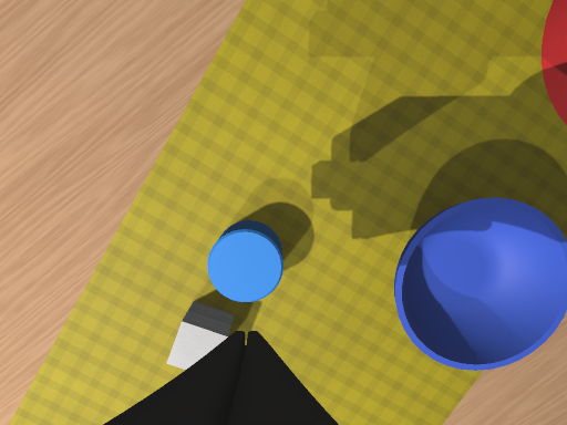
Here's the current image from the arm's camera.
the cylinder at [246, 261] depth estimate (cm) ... 15
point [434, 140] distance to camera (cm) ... 17
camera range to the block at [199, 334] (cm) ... 16
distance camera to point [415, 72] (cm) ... 16
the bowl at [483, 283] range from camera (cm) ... 17
